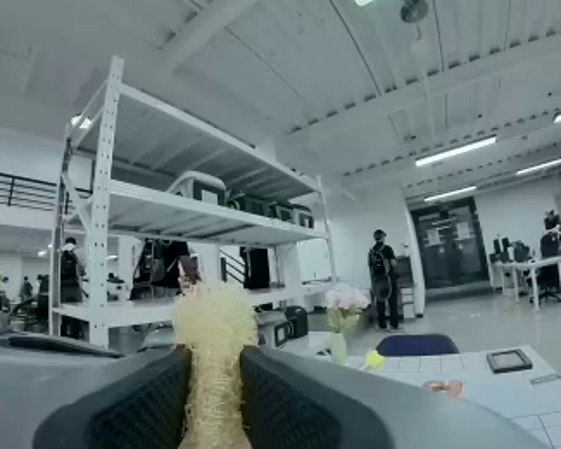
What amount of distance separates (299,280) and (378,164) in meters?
3.128

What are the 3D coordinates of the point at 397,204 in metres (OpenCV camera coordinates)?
(2.360, -0.386, 5.222)

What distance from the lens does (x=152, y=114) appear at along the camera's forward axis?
0.990m

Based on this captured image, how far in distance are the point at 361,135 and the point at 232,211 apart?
3045 mm

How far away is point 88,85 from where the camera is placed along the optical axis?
194.2cm

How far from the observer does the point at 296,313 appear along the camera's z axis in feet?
6.801

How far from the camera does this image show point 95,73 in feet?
6.001

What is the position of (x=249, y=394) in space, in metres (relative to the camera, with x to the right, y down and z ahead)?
(-0.010, 0.069, 0.095)

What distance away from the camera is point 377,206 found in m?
5.408

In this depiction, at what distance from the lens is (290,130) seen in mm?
3300

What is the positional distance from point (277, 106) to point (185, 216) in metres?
2.057

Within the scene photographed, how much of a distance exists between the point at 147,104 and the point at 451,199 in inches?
243.36

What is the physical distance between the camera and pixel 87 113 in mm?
906

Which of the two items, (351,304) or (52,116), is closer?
(351,304)

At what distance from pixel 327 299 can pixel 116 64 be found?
1184mm

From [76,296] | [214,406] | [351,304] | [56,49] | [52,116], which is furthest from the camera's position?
[76,296]

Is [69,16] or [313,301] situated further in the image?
[313,301]

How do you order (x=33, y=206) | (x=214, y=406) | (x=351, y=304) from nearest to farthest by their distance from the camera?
(x=214, y=406)
(x=351, y=304)
(x=33, y=206)

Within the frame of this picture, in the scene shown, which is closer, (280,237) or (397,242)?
(280,237)

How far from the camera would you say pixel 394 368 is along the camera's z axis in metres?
0.808

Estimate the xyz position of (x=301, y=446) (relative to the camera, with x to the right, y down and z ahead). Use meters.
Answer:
(0.010, 0.066, 0.066)

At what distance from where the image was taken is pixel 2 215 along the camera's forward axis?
3.144m

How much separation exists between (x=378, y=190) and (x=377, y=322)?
2553mm
